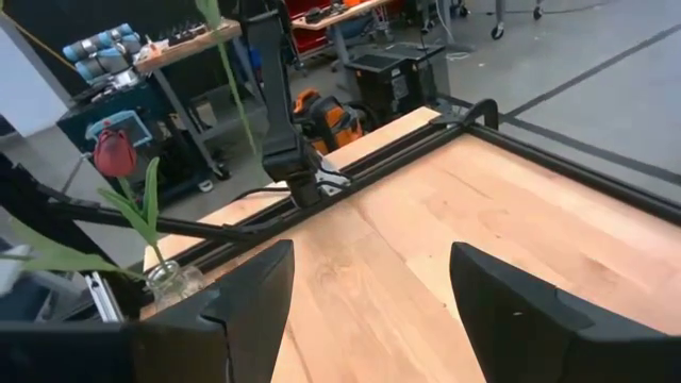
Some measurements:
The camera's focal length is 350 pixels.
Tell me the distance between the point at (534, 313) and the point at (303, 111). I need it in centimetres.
187.7 centimetres
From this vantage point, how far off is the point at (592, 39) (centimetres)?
279.3 centimetres
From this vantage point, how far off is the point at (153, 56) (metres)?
2.255 metres
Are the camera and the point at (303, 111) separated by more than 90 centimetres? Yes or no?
yes
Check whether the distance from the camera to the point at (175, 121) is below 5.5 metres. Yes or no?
yes
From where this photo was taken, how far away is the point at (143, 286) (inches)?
24.4 inches
